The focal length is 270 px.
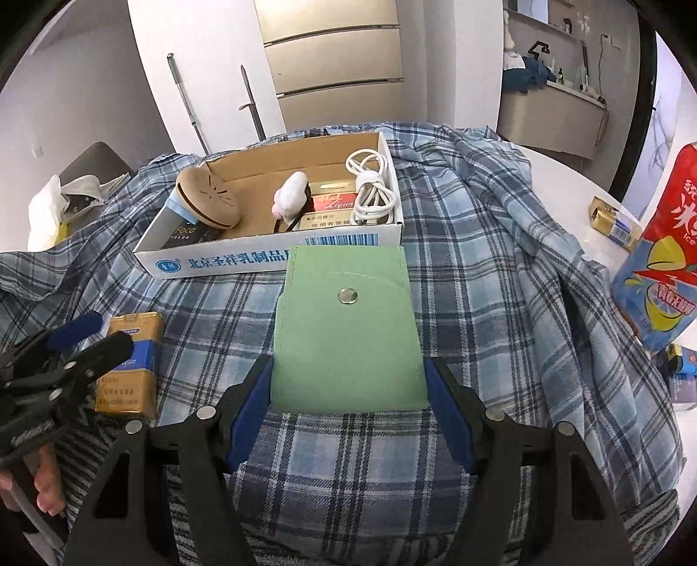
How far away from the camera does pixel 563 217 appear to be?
8.71 inches

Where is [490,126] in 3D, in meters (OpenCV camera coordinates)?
(0.704, -0.813, 1.004)

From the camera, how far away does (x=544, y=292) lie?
14.0 cm

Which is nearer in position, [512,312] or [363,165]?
[512,312]

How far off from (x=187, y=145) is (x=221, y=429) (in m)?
1.977

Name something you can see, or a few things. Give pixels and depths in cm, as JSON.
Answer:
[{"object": "open white cardboard box", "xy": [279, 250], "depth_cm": 18.6}, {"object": "blue plaid cloth", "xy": [479, 283], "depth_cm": 17.8}, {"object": "yellow-and-blue carton", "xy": [130, 387], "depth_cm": 13.4}, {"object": "green pouch", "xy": [346, 335], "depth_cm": 12.3}]

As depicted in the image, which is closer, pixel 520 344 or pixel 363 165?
pixel 520 344

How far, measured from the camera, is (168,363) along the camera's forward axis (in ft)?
0.548

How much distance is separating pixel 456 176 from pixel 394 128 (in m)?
0.141

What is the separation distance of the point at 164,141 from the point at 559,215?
382.1 centimetres

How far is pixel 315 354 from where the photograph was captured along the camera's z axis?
11.7 centimetres

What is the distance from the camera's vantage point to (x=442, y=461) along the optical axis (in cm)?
11.4

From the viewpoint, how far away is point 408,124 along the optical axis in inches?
12.22

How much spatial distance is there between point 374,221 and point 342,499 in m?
0.174

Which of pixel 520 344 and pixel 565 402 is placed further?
pixel 520 344

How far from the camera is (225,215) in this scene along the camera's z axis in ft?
0.749

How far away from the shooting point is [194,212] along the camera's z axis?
20.2 cm

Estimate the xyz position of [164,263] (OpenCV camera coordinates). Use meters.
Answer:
(-0.164, -0.024, 0.197)
